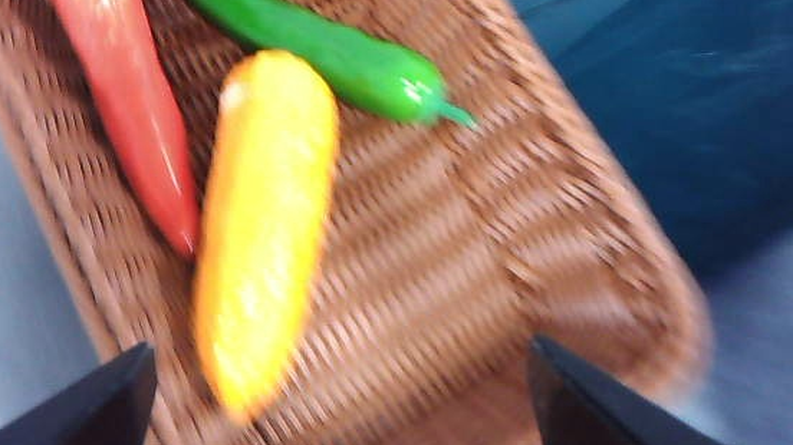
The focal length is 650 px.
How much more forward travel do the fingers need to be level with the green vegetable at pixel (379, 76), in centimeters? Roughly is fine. 17 centimeters along the approach axis.
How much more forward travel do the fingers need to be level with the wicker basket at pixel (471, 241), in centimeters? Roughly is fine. 16 centimeters along the approach axis.
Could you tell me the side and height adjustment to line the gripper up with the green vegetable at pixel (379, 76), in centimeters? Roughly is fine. 1 centimeter right and 2 centimeters up.
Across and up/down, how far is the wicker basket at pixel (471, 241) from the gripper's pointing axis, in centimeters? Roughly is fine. The gripper should go 6 centimeters right and 5 centimeters down.
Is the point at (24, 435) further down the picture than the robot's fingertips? Yes.
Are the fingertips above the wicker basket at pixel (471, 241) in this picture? No.
